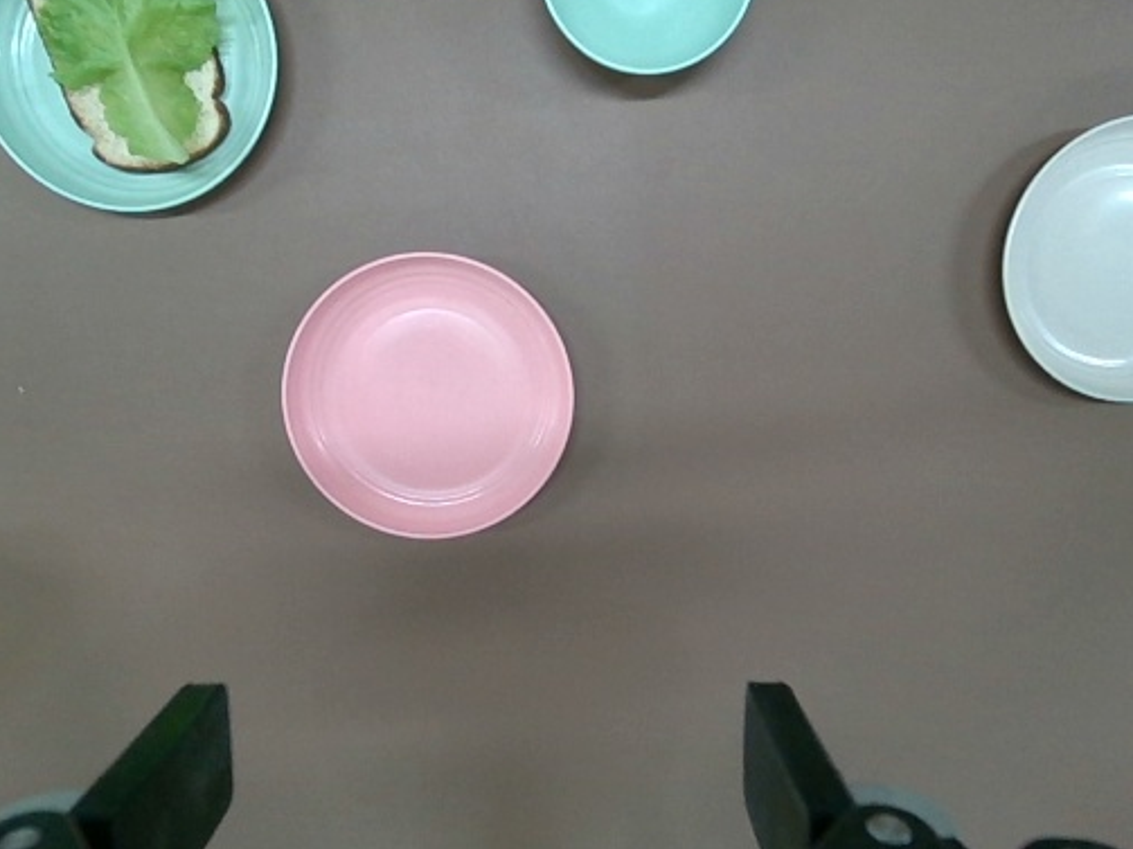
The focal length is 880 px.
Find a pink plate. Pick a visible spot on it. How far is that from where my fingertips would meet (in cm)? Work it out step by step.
Where the fingertips would meet: pixel (490, 702), depth ≈ 16.4 cm
Pink plate: pixel (426, 374), depth ≈ 61.6 cm
Ahead = object depth - fingertip depth = 61.6 - 16.4 = 45.2 cm
Right of the fingertips ≈ -7.3 cm
Down from the fingertips ≈ -6.0 cm
Distance = sqrt(ahead^2 + right^2 + down^2) = sqrt(45.2^2 + (-7.3)^2 + (-6.0)^2) = 46.2 cm
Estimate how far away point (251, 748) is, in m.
0.654
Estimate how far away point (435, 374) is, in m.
0.616
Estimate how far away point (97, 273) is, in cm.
60.4
